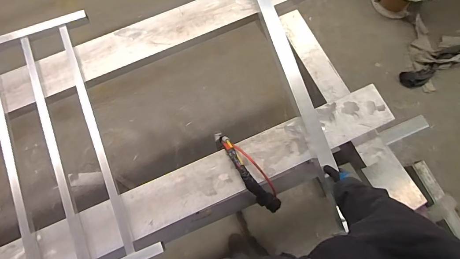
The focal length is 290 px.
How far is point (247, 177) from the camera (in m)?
0.920
